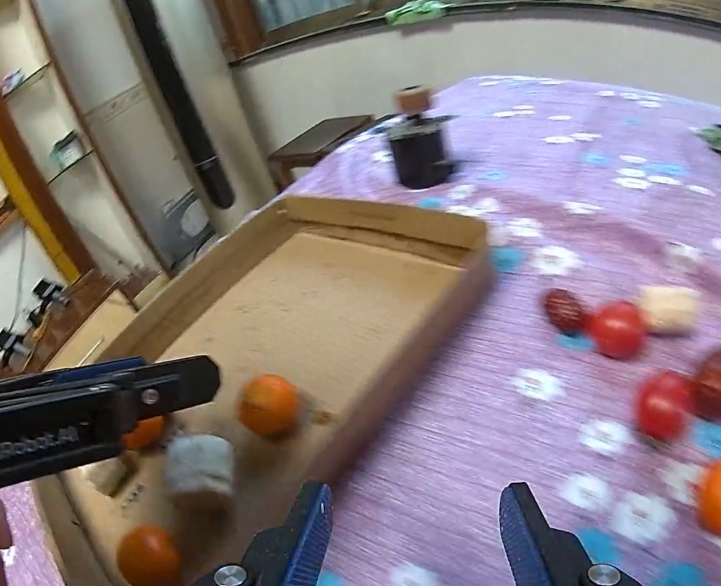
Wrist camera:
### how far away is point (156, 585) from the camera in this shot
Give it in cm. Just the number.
15.7

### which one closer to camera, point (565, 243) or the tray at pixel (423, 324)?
tray at pixel (423, 324)

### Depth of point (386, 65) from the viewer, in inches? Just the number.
58.0

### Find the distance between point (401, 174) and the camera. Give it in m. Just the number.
0.401

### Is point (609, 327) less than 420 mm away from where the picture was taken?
Yes

